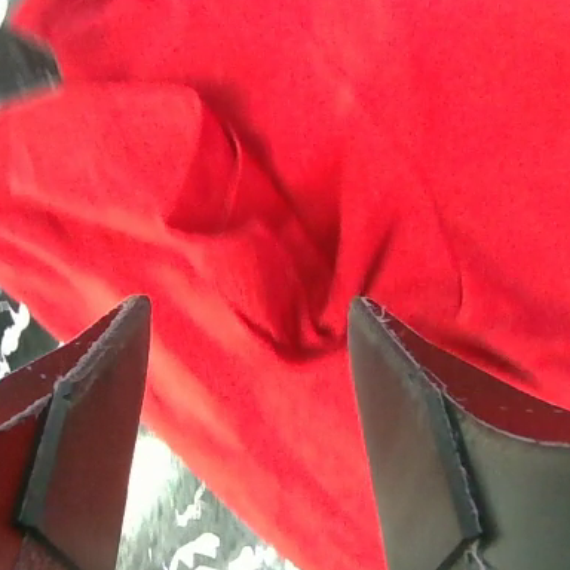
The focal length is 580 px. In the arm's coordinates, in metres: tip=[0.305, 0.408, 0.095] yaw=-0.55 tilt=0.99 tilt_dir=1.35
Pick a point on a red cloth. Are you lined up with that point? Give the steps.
Red cloth: pixel (345, 88)
Spot straight below the gripper: (326, 298)
Offset right in the image: about 0.008 m
Offset up in the image: about 0.074 m
Image right, in the arm's axes = (cos(yaw), sin(yaw)) = (cos(-0.55), sin(-0.55)) = (0.853, -0.523)
Image up, in the arm's axes = (-sin(yaw), cos(yaw)) = (0.523, 0.853)
Move = offset right * image right + offset up * image up = 0.008 * (0.853, -0.523) + 0.074 * (0.523, 0.853) = (0.046, 0.059) m
Goal = tip + move = (0.305, 0.408) + (0.046, 0.059) = (0.351, 0.467) m
Distance to move = sqrt(0.046^2 + 0.059^2) = 0.075 m
Lined up (within 0.02 m)? 0.075 >= 0.02, so no
